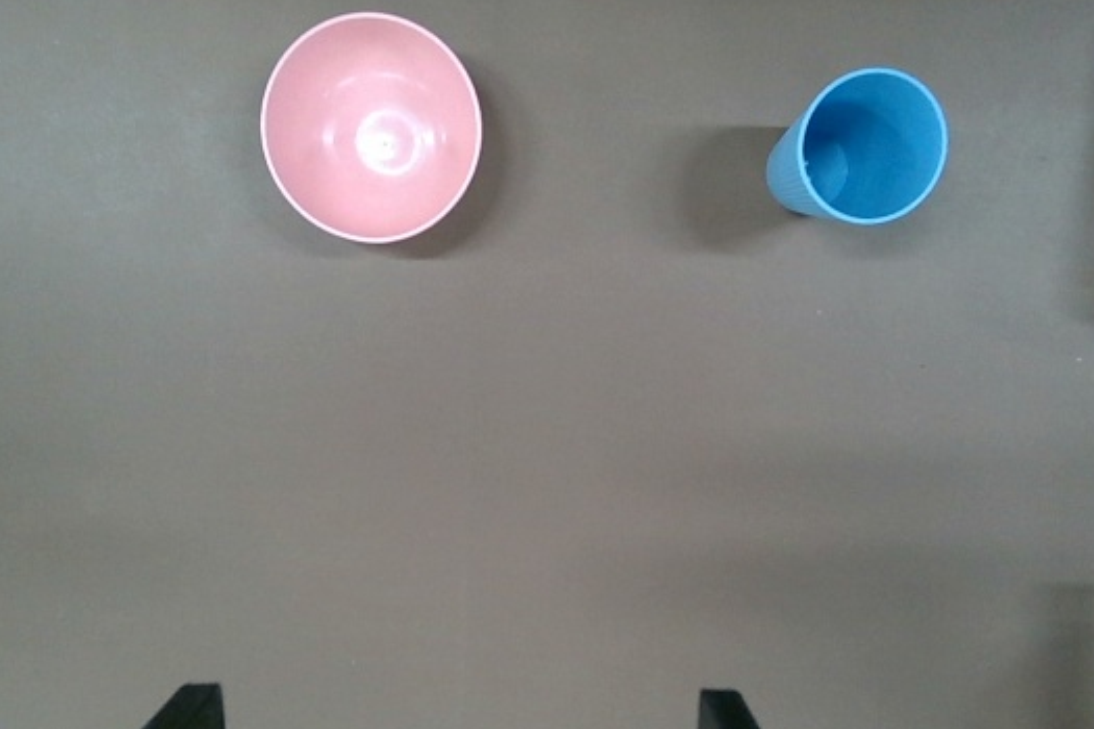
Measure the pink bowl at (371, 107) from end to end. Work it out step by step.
Real span ~ 13.5 cm
Opposite edges: (290, 46), (451, 207)
Apparent span = sqrt((451 - 290)**2 + (207 - 46)**2) = 228 px
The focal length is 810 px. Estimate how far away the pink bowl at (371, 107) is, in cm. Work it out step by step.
Distance = focal length * real span / apparent span = 810 * 13.5 / 228 = 48.0 cm
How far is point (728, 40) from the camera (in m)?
0.529
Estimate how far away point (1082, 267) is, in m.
0.551
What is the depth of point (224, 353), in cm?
56.6
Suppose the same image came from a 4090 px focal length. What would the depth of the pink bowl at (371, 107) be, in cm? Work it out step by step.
Distance = focal length * real span / apparent span = 4090 * 13.5 / 228 = 242.2 cm
